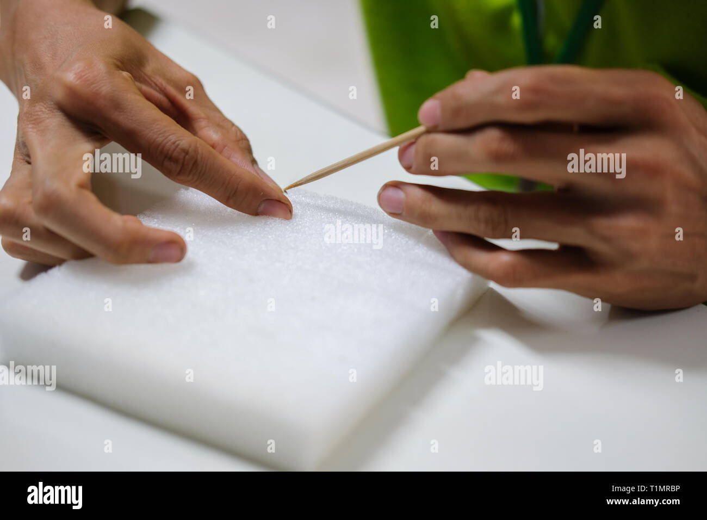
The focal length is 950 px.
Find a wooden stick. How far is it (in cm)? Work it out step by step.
Pixel: (360, 156)
Endpoints: (285, 189), (426, 129)
Apparent size = sqrt((426 - 285)**2 + (189 - 129)**2) = 153 px
Real size ~ 5.2 cm
Distance from the camera = focal length * real size / apparent size = 950 * 5.2 / 153 = 32.3 cm
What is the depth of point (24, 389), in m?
0.297
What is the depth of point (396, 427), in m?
0.289
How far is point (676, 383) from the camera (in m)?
0.308
